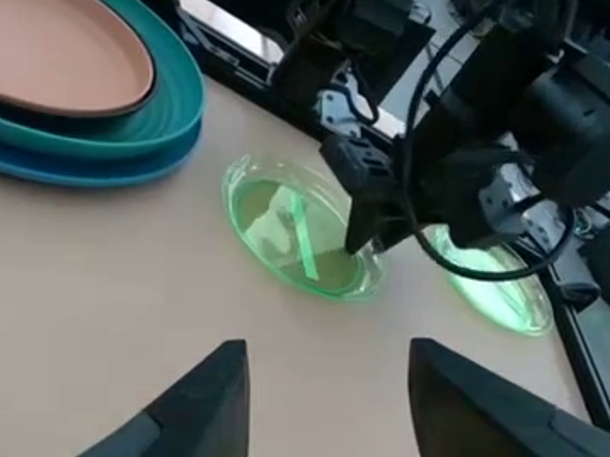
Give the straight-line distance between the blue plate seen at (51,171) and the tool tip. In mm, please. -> From the end effector fingertips to the blue plate seen at (51,171) it is 277 millimeters.
